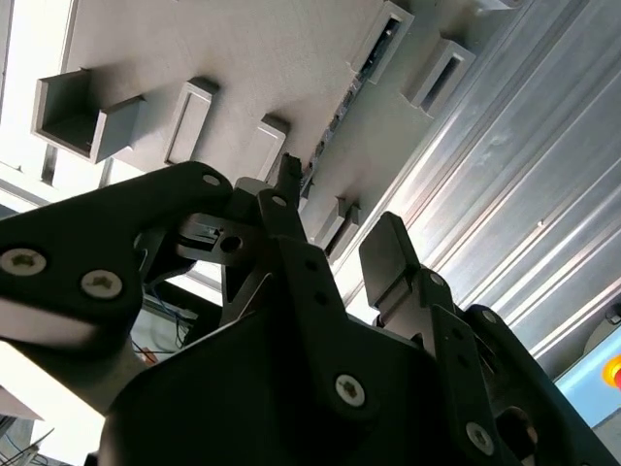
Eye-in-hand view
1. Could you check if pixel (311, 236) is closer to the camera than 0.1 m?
No
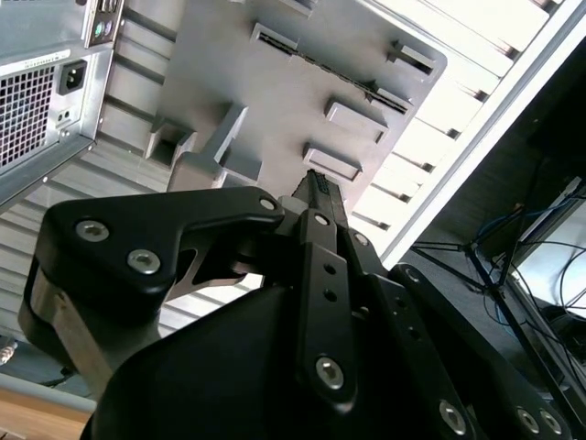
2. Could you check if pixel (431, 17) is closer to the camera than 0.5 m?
Yes
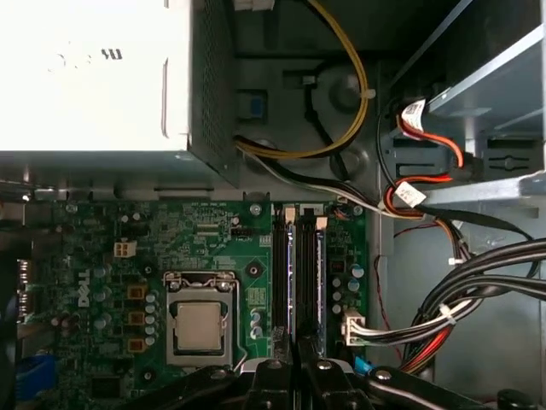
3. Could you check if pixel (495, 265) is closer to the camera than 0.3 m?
Yes
